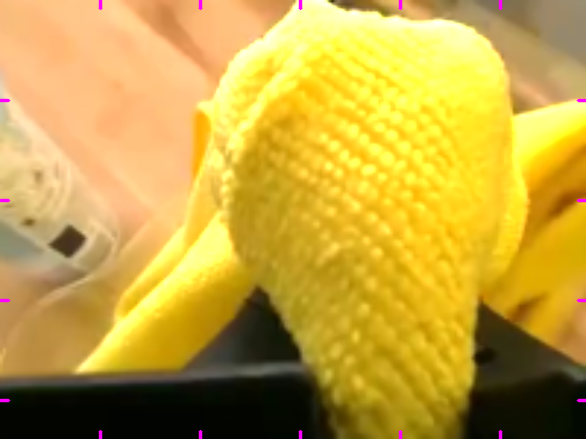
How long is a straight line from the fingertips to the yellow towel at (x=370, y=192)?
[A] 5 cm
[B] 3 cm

A

